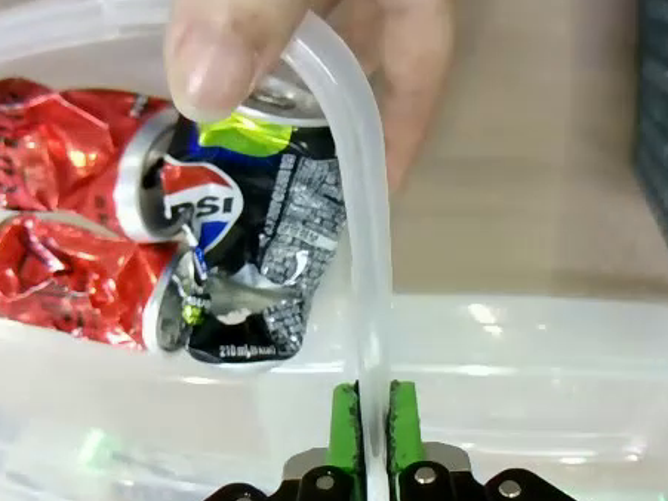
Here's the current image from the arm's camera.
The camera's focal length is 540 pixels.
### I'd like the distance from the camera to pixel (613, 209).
0.313 metres.

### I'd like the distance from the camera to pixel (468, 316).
0.375 metres.

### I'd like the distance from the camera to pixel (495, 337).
0.376 metres.

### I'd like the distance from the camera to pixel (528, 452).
0.430 metres.

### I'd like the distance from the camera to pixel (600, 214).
0.317 metres.

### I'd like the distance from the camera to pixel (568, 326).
0.362 metres.

